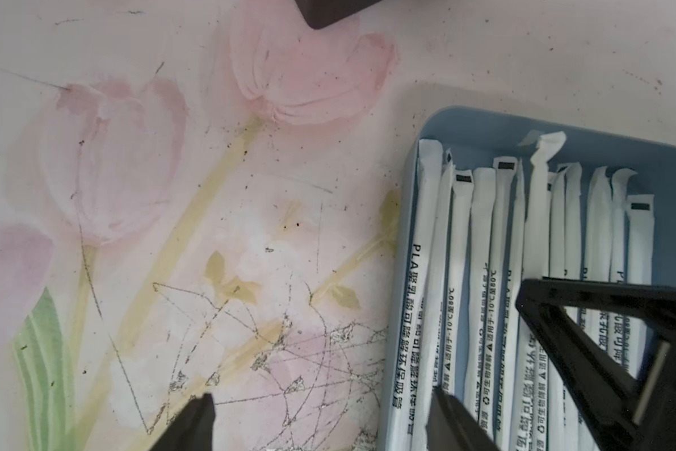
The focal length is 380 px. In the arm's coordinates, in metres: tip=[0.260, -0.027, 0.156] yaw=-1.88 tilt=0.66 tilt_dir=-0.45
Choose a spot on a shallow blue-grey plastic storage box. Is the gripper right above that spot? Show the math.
Shallow blue-grey plastic storage box: pixel (483, 135)
Going straight down, the gripper lands at: (300, 337)
Offset right in the picture ≈ 0.114 m
Offset up in the picture ≈ 0.115 m
Picture right, in the arm's axes = (cos(yaw), sin(yaw)) = (cos(-1.88), sin(-1.88)) = (-0.304, -0.953)
Picture up, in the arm's axes = (-sin(yaw), cos(yaw)) = (0.953, -0.304)
Move = offset right · picture right + offset up · picture up = 0.114 · (-0.304, -0.953) + 0.115 · (0.953, -0.304) = (0.075, -0.144) m
Target = tip + move = (0.260, -0.027) + (0.075, -0.144) = (0.335, -0.171) m
Length of the move = √(0.075² + (-0.144)²) = 0.162 m
Lined up (within 0.02 m)? 0.162 ≥ 0.02, so no
